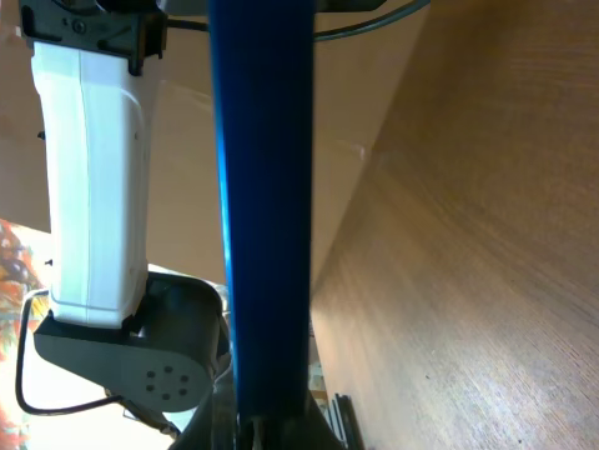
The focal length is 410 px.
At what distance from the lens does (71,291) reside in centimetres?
25.7

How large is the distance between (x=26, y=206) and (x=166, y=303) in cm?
70.7

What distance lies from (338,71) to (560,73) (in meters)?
0.482

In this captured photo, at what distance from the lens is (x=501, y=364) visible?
37.6 centimetres

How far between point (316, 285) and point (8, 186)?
0.711m

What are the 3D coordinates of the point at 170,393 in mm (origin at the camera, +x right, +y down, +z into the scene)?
(-93, 120, 283)

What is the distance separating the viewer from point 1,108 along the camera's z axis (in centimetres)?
75.2

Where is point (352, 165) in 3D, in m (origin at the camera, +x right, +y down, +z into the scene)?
(0.113, -0.128, 0.889)

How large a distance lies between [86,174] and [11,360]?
2.491 m

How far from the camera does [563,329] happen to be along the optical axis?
0.328m

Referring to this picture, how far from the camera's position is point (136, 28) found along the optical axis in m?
0.199

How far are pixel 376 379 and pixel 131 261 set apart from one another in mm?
426

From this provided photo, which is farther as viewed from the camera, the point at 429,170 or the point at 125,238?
the point at 429,170

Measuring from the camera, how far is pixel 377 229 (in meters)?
0.713

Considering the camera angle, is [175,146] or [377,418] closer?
[377,418]

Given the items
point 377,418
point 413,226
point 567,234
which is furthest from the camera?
point 413,226

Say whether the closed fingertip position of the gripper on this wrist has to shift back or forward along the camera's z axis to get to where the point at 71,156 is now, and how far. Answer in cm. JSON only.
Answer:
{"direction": "forward", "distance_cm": 12.9}

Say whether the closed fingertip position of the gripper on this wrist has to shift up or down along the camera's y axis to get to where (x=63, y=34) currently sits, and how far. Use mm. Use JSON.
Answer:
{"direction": "up", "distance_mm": 130}

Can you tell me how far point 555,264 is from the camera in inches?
13.81

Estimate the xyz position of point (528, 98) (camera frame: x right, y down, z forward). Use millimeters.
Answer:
(238, -133, 440)

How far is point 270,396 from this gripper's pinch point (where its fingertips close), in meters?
0.029

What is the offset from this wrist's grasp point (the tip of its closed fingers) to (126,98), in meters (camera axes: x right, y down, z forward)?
(-0.088, -0.105, 0.121)

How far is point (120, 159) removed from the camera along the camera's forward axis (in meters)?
0.229

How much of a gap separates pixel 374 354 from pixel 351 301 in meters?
0.145

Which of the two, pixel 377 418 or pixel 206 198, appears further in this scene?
pixel 206 198

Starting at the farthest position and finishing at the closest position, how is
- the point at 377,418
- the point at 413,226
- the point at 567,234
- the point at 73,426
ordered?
the point at 73,426 → the point at 413,226 → the point at 377,418 → the point at 567,234

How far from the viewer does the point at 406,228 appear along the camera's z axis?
2.019ft
